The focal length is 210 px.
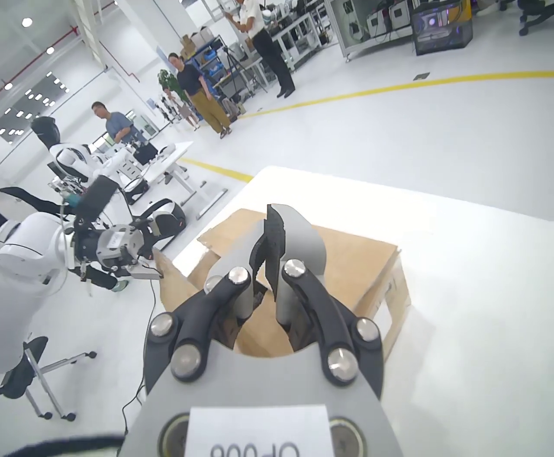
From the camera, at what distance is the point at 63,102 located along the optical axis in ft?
14.988

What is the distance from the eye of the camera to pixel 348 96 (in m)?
2.267

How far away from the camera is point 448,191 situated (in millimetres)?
1020

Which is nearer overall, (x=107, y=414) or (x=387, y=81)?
(x=107, y=414)

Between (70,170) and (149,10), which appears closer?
(70,170)

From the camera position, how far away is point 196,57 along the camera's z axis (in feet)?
13.038

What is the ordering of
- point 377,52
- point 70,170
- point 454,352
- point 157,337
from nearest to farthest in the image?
point 157,337, point 454,352, point 70,170, point 377,52

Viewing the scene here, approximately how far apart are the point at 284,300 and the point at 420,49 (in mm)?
3074

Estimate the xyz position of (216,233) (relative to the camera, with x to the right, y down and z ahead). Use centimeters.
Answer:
(-10.0, 2.1, 40.0)

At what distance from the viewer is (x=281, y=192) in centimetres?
69.5

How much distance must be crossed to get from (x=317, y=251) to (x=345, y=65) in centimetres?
382.6

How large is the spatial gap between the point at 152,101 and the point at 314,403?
23.314ft

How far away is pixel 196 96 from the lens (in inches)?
129.70

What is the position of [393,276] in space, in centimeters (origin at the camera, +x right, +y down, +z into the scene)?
(13.4, 5.8, 21.7)

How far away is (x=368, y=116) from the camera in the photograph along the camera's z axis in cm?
183.3

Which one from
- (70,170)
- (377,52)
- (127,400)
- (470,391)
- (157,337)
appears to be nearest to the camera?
(157,337)

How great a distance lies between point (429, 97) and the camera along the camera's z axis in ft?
5.018

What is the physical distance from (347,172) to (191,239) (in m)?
1.570

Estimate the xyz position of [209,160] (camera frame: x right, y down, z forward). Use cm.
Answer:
(-98.5, -103.0, 344.7)

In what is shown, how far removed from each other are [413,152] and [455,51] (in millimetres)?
1482

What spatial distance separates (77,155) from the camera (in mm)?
1658

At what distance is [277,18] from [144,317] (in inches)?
202.18

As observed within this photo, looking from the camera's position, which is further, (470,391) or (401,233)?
(401,233)
